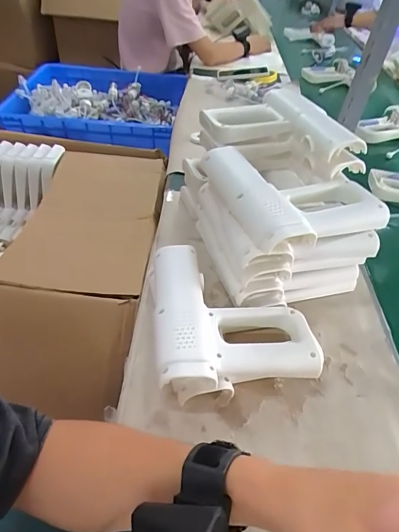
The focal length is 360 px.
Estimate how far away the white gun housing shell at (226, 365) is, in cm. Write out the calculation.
Opposite edges: (155, 353), (323, 353)
Physical size ≈ 21.7 cm
Size in pixels = 323 − 155 = 168 px
Distance from the camera = focal length × physical size / size in pixels = 360 × 21.7 / 168 = 46.5 cm
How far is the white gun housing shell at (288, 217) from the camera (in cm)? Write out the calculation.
Opposite edges: (199, 166), (388, 220)
Physical size ≈ 27.0 cm
Size in pixels = √((388 − 199)² + (220 − 166)²) = 197 px
Distance from the camera = focal length × physical size / size in pixels = 360 × 27.0 / 197 = 49.3 cm
